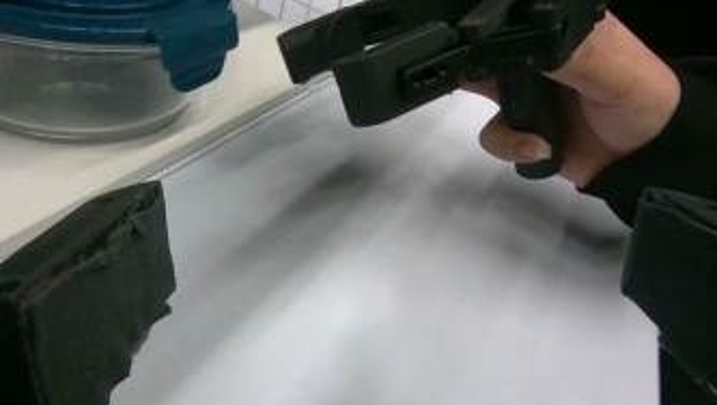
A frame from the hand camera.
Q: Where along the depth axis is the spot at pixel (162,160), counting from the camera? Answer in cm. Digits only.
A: 24.2
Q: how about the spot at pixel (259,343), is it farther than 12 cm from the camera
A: Yes
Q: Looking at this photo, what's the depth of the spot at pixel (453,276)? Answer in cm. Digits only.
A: 25.6
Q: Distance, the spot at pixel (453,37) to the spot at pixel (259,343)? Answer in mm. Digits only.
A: 141
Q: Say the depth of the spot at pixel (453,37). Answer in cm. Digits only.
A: 15.7
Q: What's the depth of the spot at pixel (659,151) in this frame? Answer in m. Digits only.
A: 0.228
